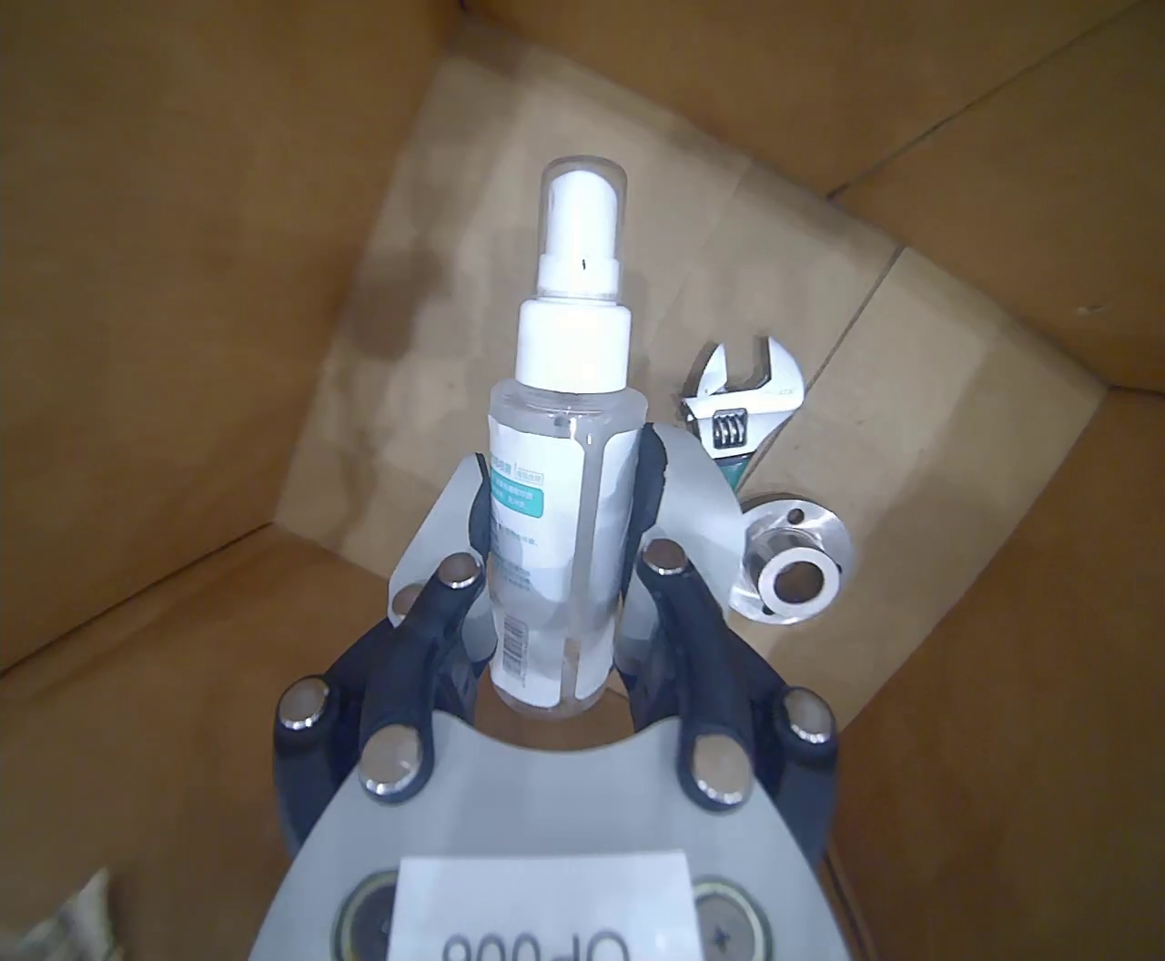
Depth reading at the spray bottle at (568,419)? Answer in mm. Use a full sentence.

From where the picture was taken, the spray bottle at (568,419) is about 96 mm away.

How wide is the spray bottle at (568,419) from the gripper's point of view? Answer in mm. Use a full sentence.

The real-world width of the spray bottle at (568,419) is close to 35 mm.

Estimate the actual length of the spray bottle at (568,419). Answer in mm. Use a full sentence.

Measured along its longest side, the spray bottle at (568,419) is about 143 mm.

